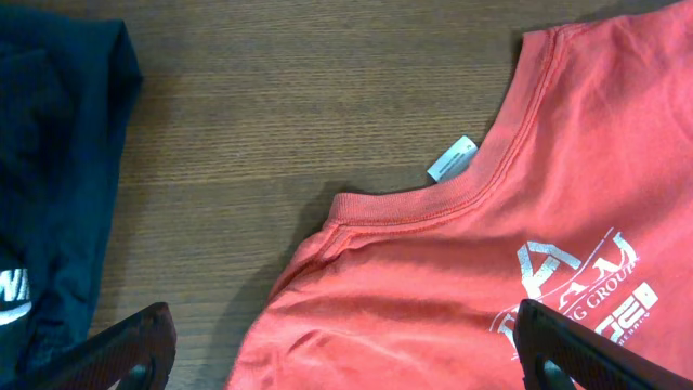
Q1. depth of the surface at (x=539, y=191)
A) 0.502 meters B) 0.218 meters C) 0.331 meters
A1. B

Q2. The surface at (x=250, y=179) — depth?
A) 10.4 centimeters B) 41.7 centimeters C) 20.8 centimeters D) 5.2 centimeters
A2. C

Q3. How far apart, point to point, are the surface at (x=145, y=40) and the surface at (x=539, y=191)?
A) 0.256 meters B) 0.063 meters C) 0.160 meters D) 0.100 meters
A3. A

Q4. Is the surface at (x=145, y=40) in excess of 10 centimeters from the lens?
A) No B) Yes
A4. B

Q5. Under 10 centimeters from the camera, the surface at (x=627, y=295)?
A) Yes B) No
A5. B

